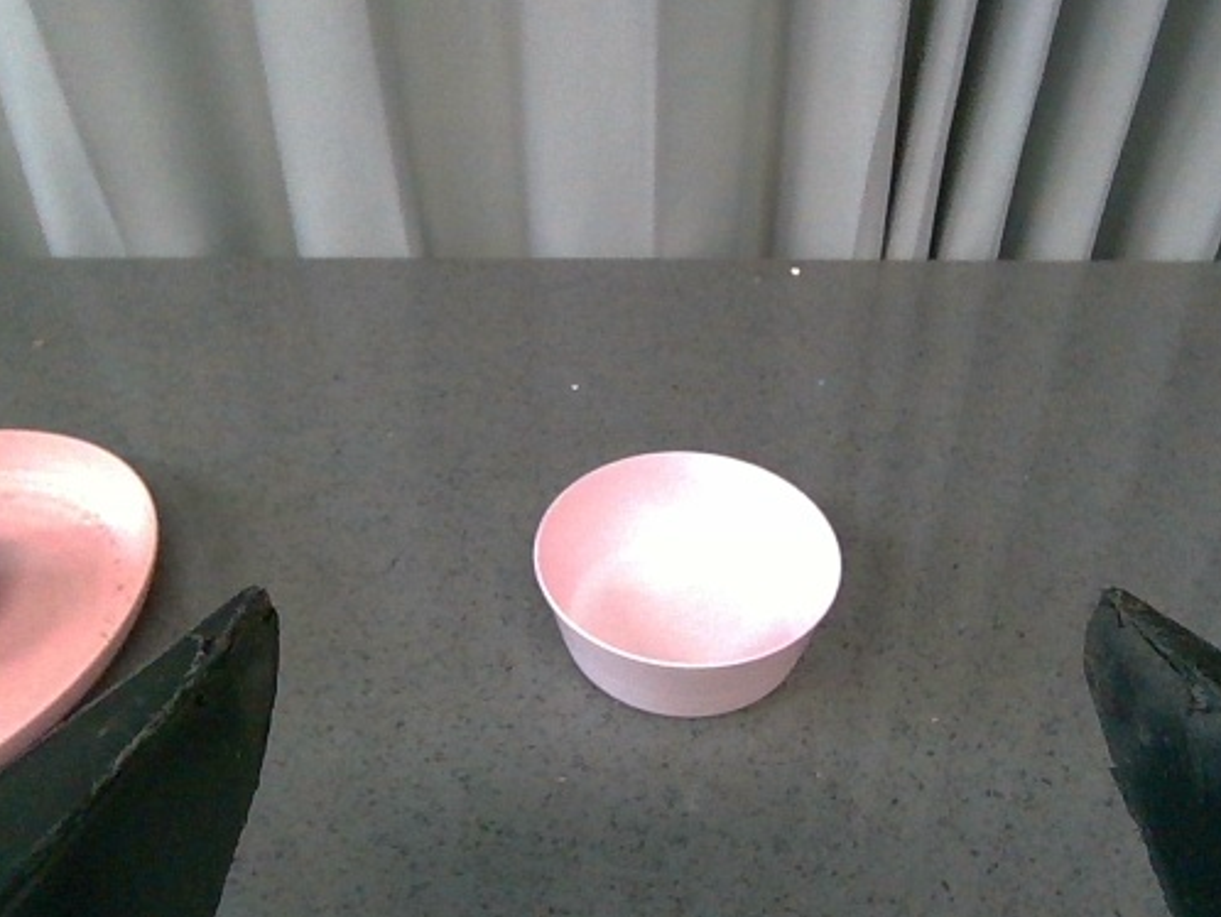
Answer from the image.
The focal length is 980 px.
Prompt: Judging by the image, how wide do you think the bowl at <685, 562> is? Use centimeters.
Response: 11.8 cm

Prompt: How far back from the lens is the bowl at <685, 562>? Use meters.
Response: 0.441 m

